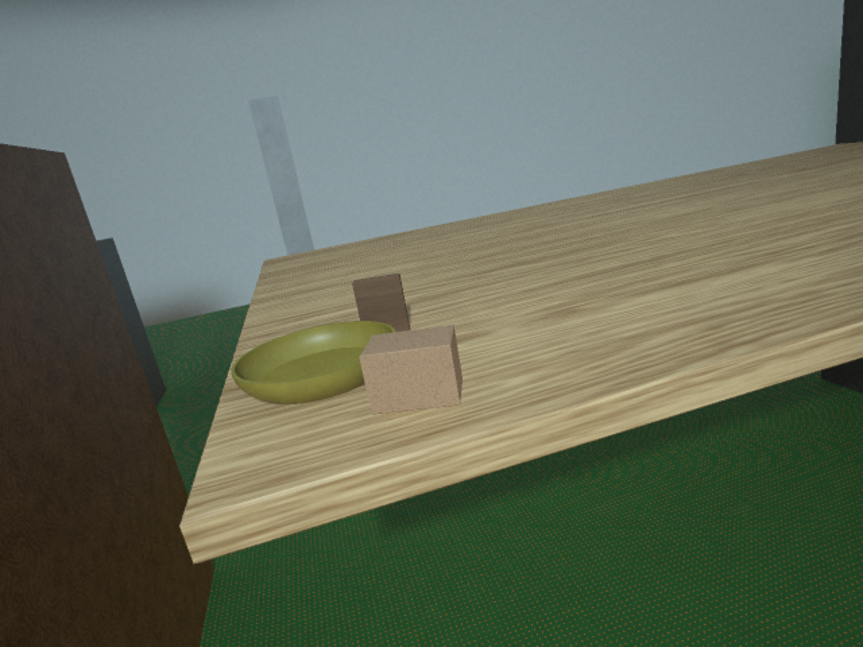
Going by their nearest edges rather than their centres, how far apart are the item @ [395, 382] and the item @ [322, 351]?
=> 8 mm
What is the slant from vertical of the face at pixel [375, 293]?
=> 0°
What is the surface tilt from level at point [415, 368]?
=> 90°
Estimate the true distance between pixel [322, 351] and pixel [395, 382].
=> 180 mm
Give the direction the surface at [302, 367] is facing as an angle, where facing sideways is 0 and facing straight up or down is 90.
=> 90°
